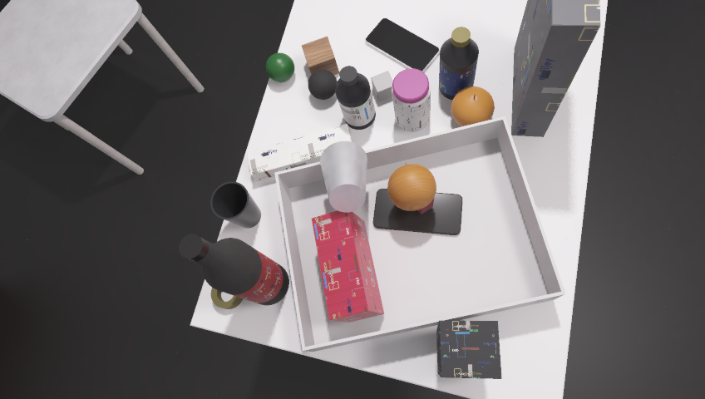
### Report the depth difference of point (490,134) with respect to the cup located at (345,175).
~12.0 centimetres.

### Range to the box located at (293,152)?
~89.8 centimetres.

### Quick sanity check: the phone located at (416,221) more than 170 centimetres out from the camera? Reply YES or NO.
NO.

### Point (694,32) and the ball located at (280,67): distance?
~150.1 centimetres.

### Is it the ball located at (280,67) or point (337,223) that's closer to the camera?
Point (337,223).

